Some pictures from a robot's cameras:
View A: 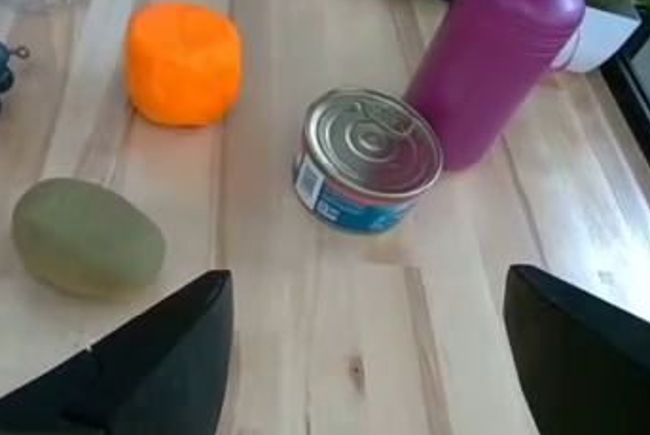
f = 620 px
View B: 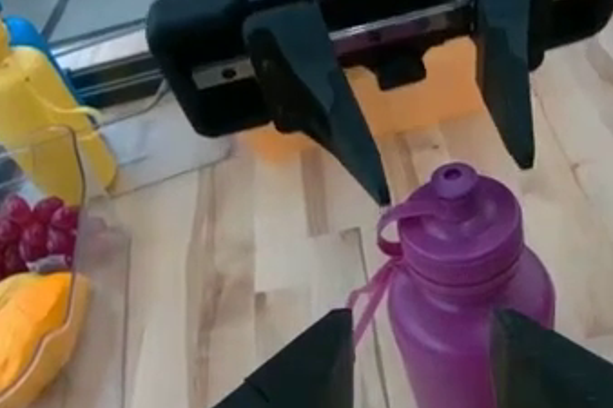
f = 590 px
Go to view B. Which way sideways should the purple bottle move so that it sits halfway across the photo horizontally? Left
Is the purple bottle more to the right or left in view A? Right
